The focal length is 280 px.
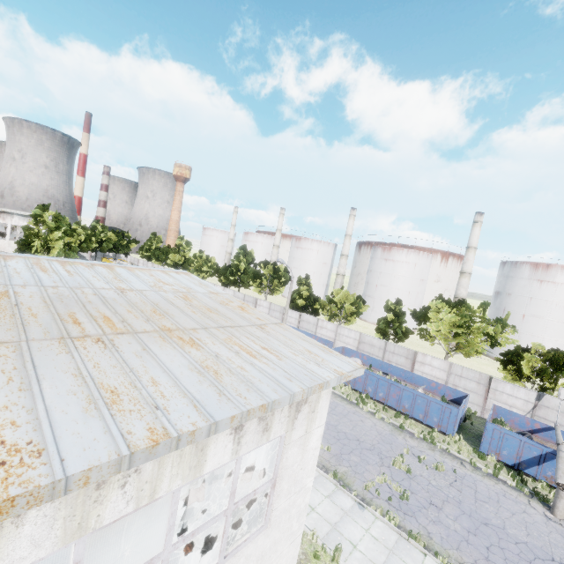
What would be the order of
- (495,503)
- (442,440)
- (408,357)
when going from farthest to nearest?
(408,357) → (442,440) → (495,503)

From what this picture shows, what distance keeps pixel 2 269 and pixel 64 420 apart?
19.7 feet

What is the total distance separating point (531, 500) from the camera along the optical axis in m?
15.1

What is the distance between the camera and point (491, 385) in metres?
24.0

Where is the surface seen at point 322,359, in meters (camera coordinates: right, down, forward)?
(0.92, 1.76, 6.36)

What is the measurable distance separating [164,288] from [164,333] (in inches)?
136

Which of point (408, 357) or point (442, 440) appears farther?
point (408, 357)

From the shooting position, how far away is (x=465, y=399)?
70.7 ft

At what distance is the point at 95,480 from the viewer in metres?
2.55

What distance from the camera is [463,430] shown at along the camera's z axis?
846 inches

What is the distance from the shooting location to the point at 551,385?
2433 centimetres

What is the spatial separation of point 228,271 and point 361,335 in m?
27.0

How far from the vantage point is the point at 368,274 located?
65.0 meters

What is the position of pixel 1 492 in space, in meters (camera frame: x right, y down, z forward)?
(-2.12, 1.59, 2.13)

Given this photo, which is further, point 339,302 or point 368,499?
point 339,302

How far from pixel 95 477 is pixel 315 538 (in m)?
11.8

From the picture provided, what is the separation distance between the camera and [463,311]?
2822 cm

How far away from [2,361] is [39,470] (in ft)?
6.48

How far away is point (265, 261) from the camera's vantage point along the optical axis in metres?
46.9

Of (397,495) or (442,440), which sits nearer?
(397,495)

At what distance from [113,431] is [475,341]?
1276 inches

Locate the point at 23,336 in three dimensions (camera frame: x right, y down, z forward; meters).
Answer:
(-3.85, 0.81, 4.20)

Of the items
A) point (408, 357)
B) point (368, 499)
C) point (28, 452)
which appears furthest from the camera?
point (408, 357)
